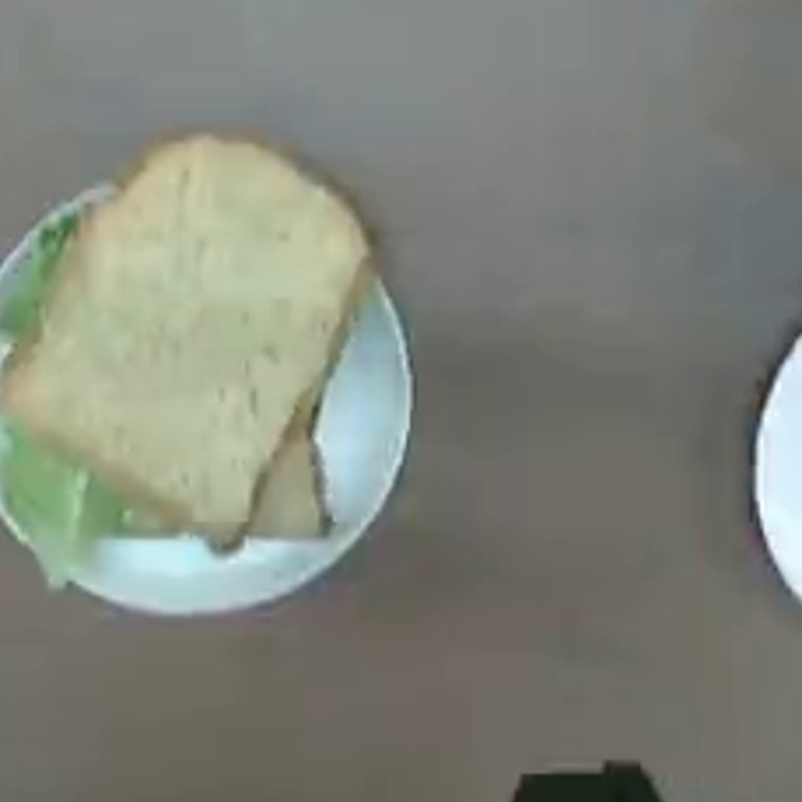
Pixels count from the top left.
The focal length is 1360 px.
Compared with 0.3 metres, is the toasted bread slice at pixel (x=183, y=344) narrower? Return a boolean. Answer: True
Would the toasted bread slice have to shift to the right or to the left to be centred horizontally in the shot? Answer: right
